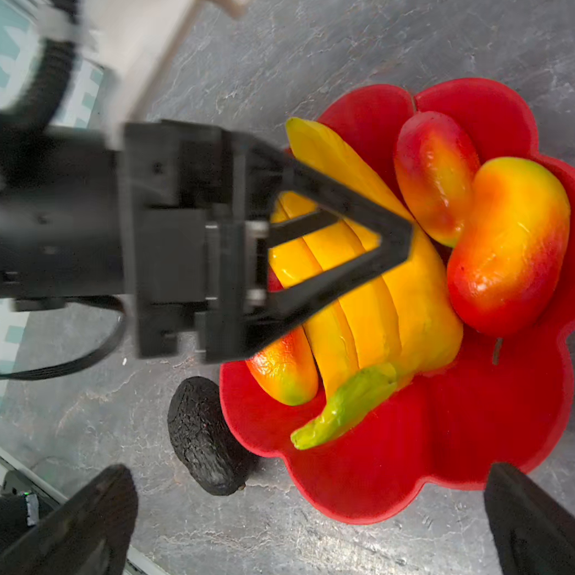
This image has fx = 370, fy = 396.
<question>To blur out the part of the bowl at pixel (506,421) for privacy, which half of the image should I blur, left or right? Answer in JSON.</question>
<answer>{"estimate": "right"}</answer>
<question>Turned upside down, would this picture show the avocado on the gripper's left? Answer in JSON.</question>
<answer>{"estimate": "no"}</answer>
<question>Listing them left to right as the camera sees them, which should I name first, the avocado or the bananas? Answer in JSON.</question>
<answer>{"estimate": "the avocado"}</answer>
